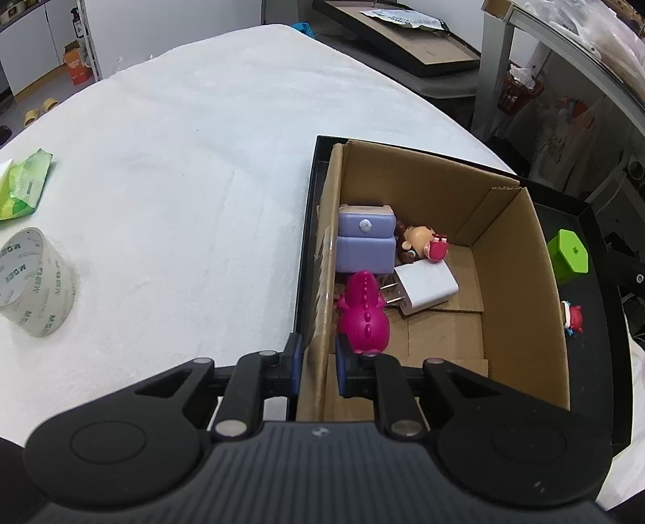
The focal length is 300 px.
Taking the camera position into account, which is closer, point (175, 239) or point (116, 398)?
point (116, 398)

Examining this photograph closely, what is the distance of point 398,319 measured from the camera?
0.22 metres

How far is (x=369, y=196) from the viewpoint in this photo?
21.9cm

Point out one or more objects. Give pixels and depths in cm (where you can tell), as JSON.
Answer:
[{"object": "white plug adapter", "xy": [427, 288], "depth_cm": 21.0}, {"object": "magenta dinosaur", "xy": [363, 318], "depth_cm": 18.5}, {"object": "cardboard box", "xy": [520, 282], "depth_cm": 18.2}, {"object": "green hexagonal block", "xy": [568, 256], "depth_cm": 22.6}, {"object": "white cloth table", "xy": [181, 161], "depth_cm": 28.2}, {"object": "green packet", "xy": [24, 185]}]

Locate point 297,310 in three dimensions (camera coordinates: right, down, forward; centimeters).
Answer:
(-1.4, 2.8, 19.8)

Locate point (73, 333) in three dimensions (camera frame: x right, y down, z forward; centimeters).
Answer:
(-20.7, 5.5, 18.4)

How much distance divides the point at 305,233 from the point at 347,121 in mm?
192

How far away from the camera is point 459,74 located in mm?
537

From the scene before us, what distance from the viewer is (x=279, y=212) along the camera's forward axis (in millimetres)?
261

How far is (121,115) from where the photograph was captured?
1.054 ft

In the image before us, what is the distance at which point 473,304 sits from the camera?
0.23 m

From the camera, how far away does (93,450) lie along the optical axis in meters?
0.04

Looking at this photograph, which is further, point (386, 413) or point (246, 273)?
point (246, 273)

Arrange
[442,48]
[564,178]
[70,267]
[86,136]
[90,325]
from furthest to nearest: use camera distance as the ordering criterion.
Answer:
[442,48] → [564,178] → [86,136] → [70,267] → [90,325]

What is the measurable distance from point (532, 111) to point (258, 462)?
898 mm

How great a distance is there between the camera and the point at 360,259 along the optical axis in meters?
0.20

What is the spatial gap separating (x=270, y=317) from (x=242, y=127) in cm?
23.2

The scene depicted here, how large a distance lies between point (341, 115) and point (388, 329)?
0.28 meters
